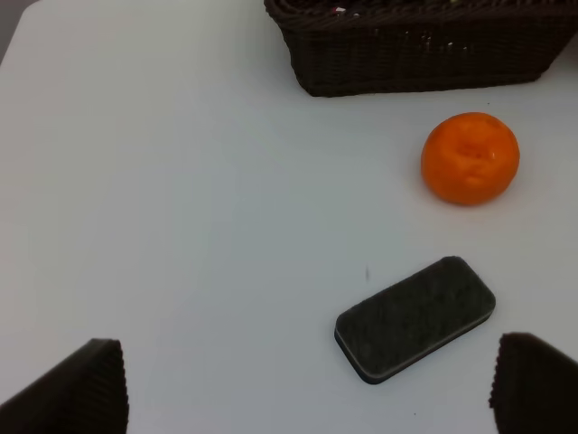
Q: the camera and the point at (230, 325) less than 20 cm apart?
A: No.
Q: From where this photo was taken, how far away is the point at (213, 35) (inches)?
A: Approximately 22.6 in.
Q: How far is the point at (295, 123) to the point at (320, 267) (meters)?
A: I get 0.152 m.
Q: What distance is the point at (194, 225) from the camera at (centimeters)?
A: That's 44.1 cm.
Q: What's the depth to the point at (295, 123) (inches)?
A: 19.9 in.
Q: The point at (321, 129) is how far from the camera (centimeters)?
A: I'd estimate 50.0 cm.
